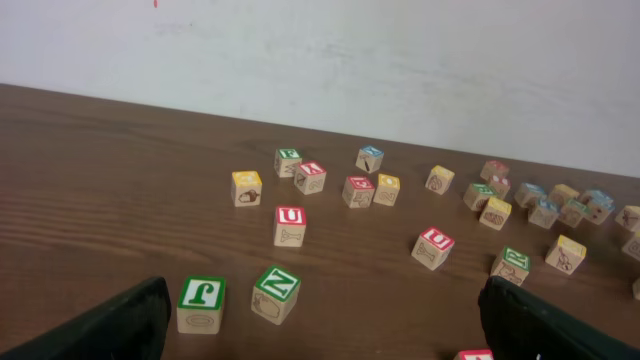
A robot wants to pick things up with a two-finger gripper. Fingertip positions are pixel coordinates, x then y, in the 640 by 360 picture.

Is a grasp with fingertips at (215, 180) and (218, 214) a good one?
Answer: No

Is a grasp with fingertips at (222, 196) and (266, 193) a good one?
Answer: Yes

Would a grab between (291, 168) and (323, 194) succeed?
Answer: No

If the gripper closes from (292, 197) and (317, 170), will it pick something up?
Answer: Yes

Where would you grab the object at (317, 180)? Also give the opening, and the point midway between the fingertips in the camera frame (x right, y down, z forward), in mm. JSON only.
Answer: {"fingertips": [[293, 189], [327, 182]], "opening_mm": 55, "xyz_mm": [-15, 7, 439]}

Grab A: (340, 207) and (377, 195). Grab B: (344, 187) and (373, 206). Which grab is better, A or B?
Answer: B

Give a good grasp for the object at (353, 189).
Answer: [[333, 184], [381, 211]]

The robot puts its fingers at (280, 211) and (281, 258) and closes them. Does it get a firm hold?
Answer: Yes

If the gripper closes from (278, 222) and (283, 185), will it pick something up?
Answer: No

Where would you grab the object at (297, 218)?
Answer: [[263, 231], [311, 235]]

